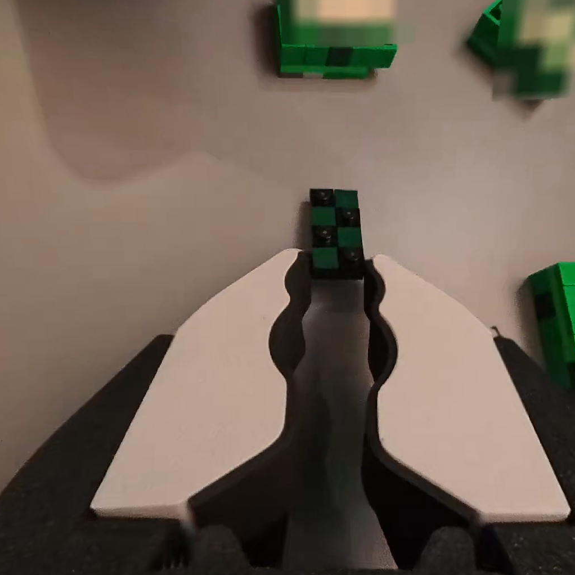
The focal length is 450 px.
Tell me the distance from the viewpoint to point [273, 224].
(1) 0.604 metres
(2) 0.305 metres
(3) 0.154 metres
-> (3) 0.154 metres
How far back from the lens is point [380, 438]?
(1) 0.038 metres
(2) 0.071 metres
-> (2) 0.071 metres
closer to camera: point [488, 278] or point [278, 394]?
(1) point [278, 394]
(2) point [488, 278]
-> (1) point [278, 394]
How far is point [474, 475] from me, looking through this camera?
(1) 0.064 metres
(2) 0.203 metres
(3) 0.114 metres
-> (1) 0.064 metres
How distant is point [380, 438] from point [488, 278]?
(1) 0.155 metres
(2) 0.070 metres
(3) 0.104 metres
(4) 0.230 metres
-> (3) 0.104 metres
